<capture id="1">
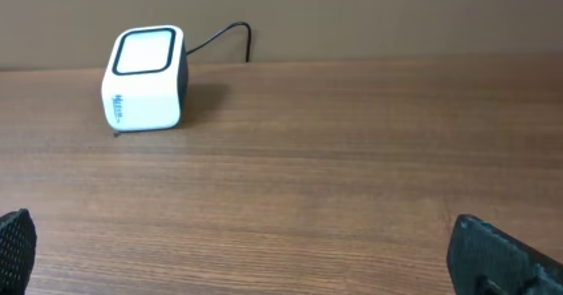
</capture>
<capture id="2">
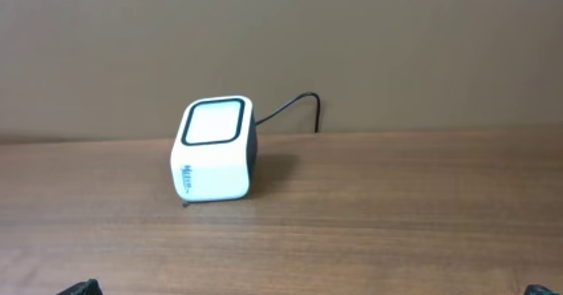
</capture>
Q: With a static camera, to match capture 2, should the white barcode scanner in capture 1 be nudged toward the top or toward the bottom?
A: toward the bottom
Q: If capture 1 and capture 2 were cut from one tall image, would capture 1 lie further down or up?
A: down
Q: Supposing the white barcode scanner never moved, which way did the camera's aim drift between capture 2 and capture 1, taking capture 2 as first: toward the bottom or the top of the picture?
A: the bottom
